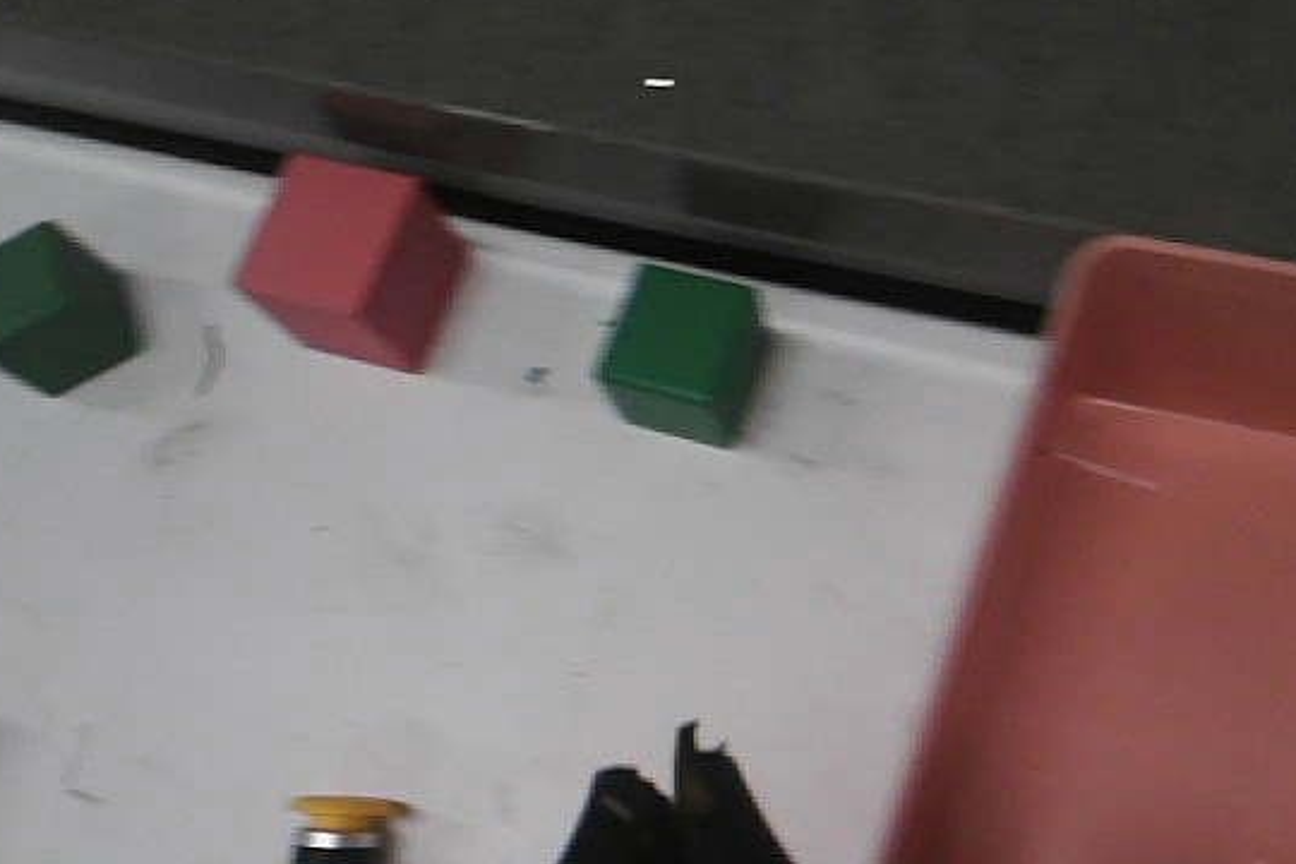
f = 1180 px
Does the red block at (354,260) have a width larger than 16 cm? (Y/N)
N

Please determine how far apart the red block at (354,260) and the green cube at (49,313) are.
about 14.1 cm

